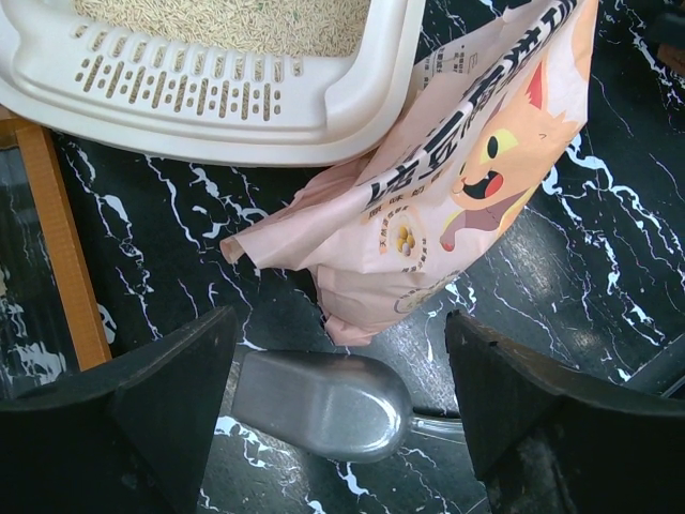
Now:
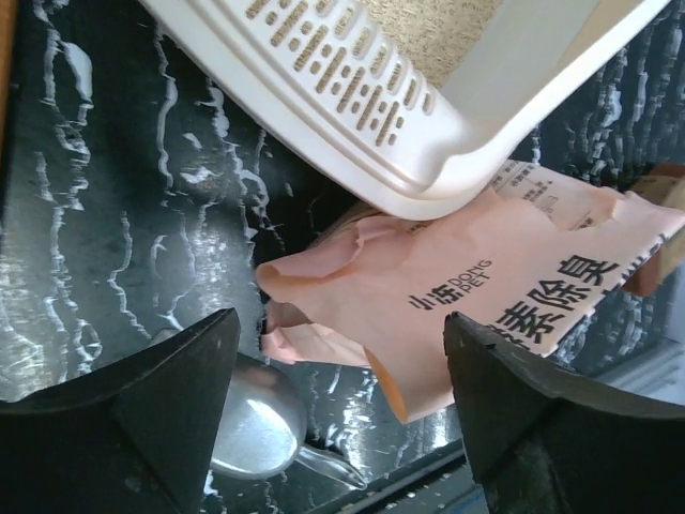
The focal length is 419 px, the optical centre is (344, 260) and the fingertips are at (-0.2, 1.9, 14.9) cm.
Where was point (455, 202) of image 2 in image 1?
[384, 120]
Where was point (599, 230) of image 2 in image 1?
[497, 42]
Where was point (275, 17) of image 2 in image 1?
[148, 92]
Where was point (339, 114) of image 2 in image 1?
[224, 118]
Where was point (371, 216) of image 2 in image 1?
[316, 176]
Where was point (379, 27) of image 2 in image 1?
[230, 51]
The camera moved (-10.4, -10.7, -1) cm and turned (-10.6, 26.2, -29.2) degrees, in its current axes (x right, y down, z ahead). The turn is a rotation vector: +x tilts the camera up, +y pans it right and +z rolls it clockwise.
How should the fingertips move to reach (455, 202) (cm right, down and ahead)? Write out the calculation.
In image 1: (384, 120)
Lens distortion: small
Without the rotation = (384, 120) rotated by (10.6, -26.2, 29.2) degrees = (284, 17)
Shift in y = 17 - 202 = -185 px
Pixels from centre = 17 - 260 = -243 px
Depth = (focal length * move down - pixels from centre * move ahead) / shift = (419 * (-10.7) - (-243) * (-1)) / (-185) = (-4483.3 - 243) / (-185) = -4726.3 / (-185) = 25.5 cm
Right of the camera = (x - centre x) * depth / focal length = (455 - 344) * 25.5 / 419 = 6.8 cm
Down from the camera = (y - centre y) * depth / focal length = (202 - 260) * 25.5 / 419 = -3.5 cm
From the fingertips = (right, down, depth) - fingertips = (6.8, -3.5, 25.5) - (-0.2, 1.9, 14.9) = (7.0, -5.4, 10.6) cm
Between the fingers? no
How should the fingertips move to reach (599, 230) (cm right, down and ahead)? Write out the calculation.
In image 1: (497, 42)
Lens distortion: small
Without the rotation = (497, 42) rotated by (10.6, -26.2, 29.2) degrees = (415, 26)
Shift in y = 26 - 230 = -204 px
Pixels from centre = 26 - 260 = -234 px
Depth = (focal length * move down - pixels from centre * move ahead) / shift = (419 * (-10.7) - (-234) * (-1)) / (-204) = (-4483.3 - 234) / (-204) = -4717.3 / (-204) = 23.1 cm
Right of the camera ~ 14.3 cm
Down from the camera ~ -1.7 cm
From the fingertips = (right, down, depth) - fingertips = (14.3, -1.7, 23.1) - (-0.2, 1.9, 14.9) = (14.5, -3.6, 8.2) cm
Between the fingers? no
